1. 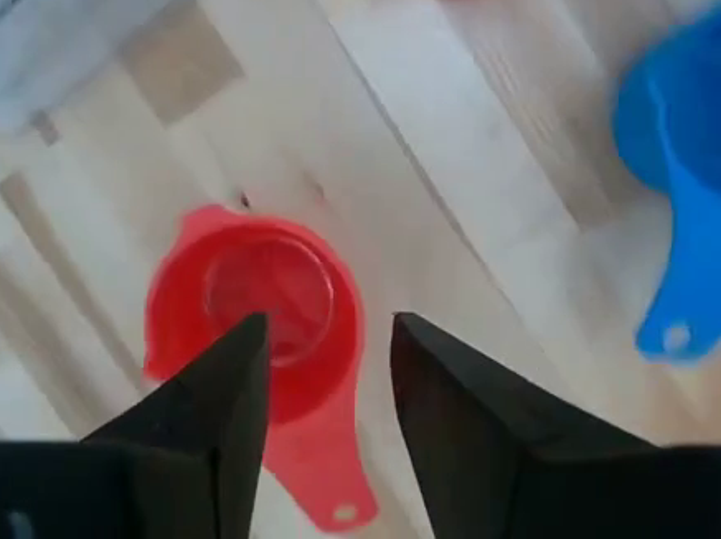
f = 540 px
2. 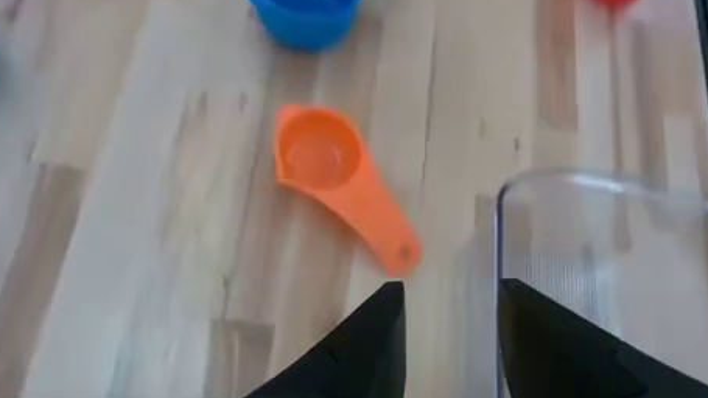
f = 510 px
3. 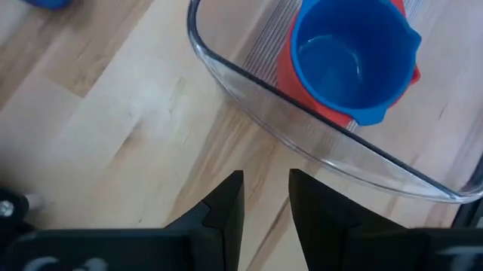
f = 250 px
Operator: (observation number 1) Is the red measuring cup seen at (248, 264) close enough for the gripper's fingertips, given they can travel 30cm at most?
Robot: yes
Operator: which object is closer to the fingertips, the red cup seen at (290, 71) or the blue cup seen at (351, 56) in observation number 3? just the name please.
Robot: the red cup
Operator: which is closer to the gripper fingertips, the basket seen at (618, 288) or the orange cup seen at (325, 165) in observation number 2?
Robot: the orange cup
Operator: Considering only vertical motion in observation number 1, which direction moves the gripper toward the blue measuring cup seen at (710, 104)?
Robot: up
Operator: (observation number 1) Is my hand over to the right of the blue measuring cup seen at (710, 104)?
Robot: no
